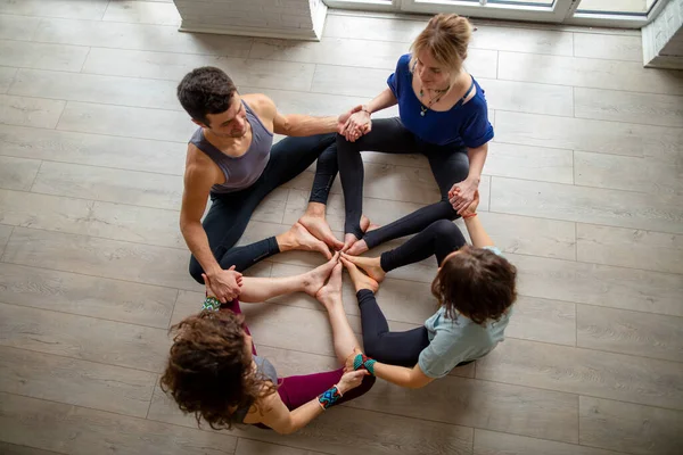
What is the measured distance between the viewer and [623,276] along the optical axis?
1.95 m

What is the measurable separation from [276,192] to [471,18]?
1.37 meters

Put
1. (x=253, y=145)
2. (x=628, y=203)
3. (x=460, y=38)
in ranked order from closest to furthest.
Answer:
(x=460, y=38)
(x=253, y=145)
(x=628, y=203)

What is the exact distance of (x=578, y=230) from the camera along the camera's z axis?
6.69ft

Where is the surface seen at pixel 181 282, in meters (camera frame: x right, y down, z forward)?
(-0.70, 0.24, 2.07)

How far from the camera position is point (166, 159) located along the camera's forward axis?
2324 mm

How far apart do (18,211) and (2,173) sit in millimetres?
257

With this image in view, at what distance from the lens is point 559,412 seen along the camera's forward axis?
178cm

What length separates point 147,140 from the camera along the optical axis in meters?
2.38

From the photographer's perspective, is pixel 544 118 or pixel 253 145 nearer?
pixel 253 145

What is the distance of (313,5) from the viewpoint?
2381 millimetres

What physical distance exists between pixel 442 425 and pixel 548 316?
0.61m

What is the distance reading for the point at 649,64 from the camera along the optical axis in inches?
90.6

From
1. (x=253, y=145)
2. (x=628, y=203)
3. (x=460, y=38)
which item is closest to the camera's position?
(x=460, y=38)

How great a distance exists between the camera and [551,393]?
1.81 metres

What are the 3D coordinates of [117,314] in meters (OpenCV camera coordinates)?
(-0.96, 0.37, 2.04)

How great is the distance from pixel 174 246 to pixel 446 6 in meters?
1.79

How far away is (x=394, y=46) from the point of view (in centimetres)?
245

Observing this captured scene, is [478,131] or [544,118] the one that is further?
[544,118]

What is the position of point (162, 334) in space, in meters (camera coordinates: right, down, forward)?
(-0.75, 0.45, 2.00)

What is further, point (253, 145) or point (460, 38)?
point (253, 145)

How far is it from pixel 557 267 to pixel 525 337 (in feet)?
1.09

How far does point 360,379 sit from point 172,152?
4.65ft
